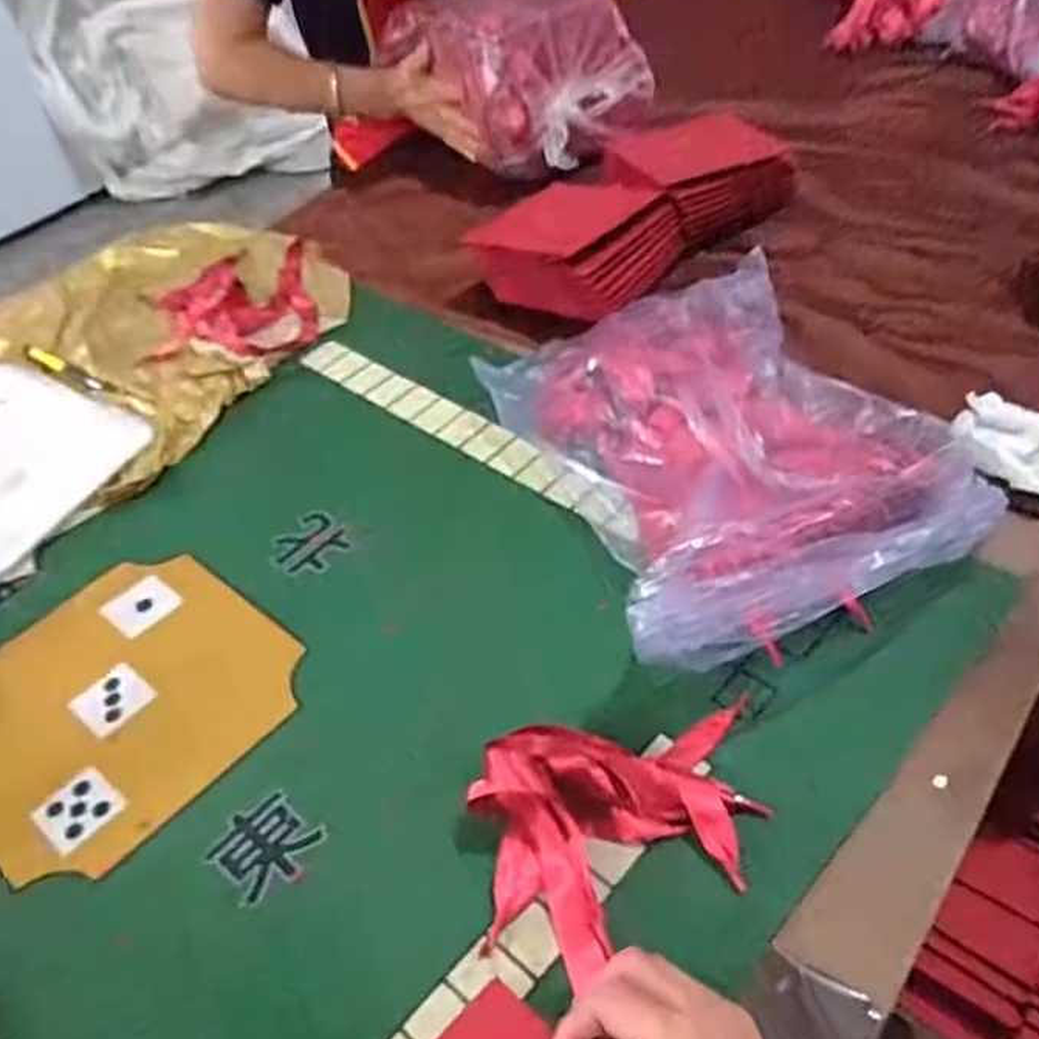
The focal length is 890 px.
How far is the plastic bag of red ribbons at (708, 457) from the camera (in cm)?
64.8
